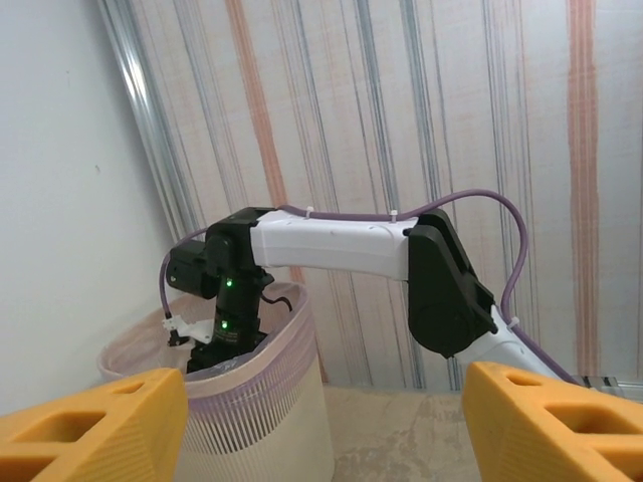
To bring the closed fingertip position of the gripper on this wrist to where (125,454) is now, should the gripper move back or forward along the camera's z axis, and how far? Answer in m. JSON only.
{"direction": "back", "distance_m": 0.025}

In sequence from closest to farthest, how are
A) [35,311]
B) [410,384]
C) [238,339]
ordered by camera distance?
[238,339], [35,311], [410,384]

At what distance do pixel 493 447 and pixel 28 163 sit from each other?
0.805 metres

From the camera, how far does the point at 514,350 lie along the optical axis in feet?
1.209

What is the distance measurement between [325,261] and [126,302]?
0.599 meters

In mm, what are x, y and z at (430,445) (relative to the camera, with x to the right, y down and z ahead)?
(181, 332, 624)

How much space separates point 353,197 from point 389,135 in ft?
0.431

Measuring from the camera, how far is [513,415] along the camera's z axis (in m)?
0.070

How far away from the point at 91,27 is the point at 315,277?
0.683 metres

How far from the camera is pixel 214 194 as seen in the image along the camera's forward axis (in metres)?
0.843

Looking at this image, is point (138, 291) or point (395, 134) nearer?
point (395, 134)

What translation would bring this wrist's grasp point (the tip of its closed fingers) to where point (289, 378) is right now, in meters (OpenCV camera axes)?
(-0.034, 0.133, 0.375)

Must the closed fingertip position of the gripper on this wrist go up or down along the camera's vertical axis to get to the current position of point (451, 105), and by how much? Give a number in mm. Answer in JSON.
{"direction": "up", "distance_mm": 247}

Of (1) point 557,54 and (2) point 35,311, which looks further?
(2) point 35,311

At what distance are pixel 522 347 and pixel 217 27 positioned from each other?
717mm

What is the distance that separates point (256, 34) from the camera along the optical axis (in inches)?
27.56

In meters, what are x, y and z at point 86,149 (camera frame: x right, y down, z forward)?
(-0.451, -0.175, 0.759)

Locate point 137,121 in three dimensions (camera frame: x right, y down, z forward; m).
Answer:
(-0.380, -0.247, 0.819)

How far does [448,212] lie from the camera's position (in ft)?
2.244

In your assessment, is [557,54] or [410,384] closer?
[557,54]

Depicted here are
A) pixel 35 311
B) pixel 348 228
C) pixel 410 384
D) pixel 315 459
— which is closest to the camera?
pixel 348 228

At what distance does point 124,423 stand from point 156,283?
0.904 m

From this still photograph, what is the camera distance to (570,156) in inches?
23.29

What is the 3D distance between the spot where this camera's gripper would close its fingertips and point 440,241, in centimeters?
28.8

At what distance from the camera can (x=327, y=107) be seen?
27.49 inches

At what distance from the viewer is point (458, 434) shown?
0.632m

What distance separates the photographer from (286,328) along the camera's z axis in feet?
1.510
